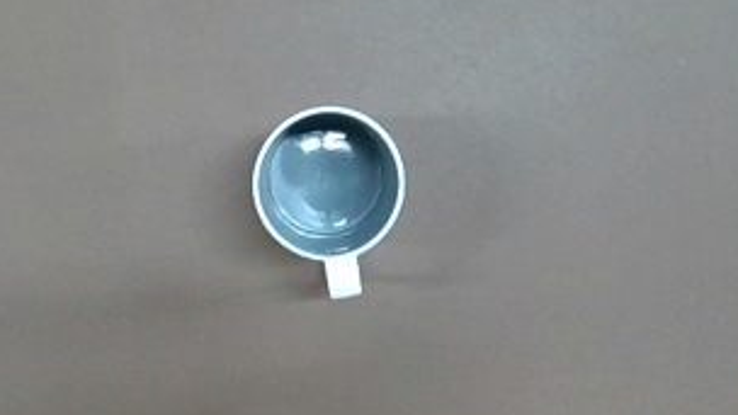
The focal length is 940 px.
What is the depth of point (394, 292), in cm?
60.9
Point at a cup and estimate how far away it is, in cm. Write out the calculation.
Position in the image: (331, 168)
Opposite edges: (258, 163), (389, 226)
Apparent size = √((389 − 258)² + (226 − 163)²) = 145 px
Real size ≈ 8.6 cm
Depth = focal length × real size ÷ apparent size = 940 × 8.6 ÷ 145 = 55.8 cm
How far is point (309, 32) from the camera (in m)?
0.578
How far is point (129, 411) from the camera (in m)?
0.628
